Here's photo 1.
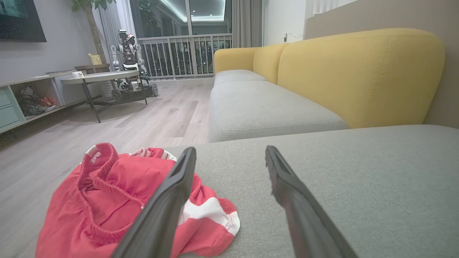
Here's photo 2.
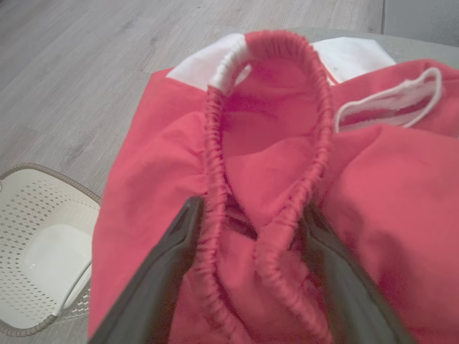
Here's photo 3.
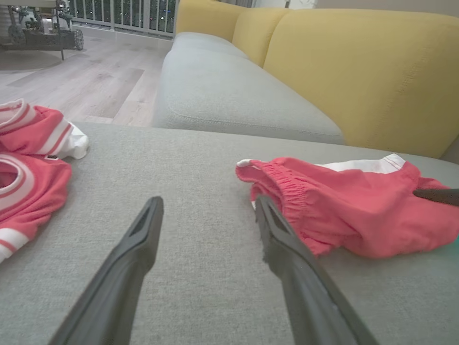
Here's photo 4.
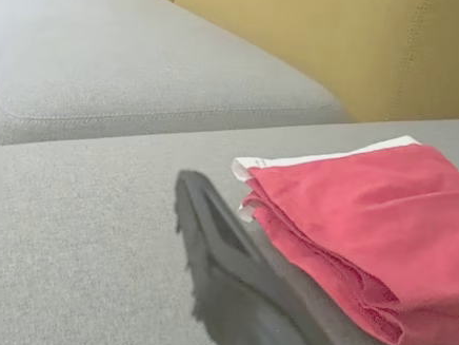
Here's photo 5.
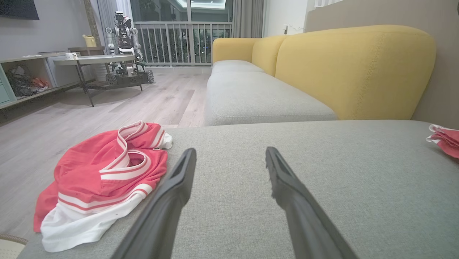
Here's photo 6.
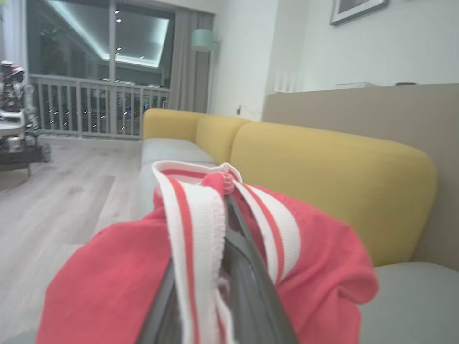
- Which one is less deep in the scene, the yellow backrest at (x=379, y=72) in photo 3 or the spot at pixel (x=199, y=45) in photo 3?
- the yellow backrest at (x=379, y=72) in photo 3
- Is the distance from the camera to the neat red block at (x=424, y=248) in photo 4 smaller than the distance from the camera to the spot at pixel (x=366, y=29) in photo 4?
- yes
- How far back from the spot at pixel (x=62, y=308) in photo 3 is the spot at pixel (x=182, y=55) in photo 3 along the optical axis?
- 39.4 inches
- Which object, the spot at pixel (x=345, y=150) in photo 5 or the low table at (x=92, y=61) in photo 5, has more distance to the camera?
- the low table at (x=92, y=61) in photo 5
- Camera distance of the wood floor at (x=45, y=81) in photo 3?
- 59.1 inches
